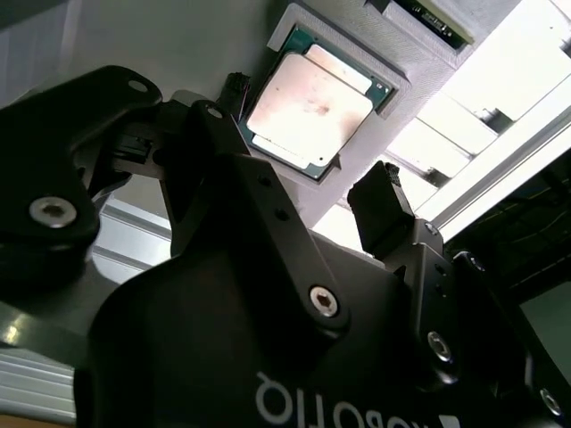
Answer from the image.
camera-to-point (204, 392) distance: 5 cm
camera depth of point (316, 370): 7 cm
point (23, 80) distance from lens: 12 cm
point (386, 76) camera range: 15 cm
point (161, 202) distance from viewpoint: 21 cm
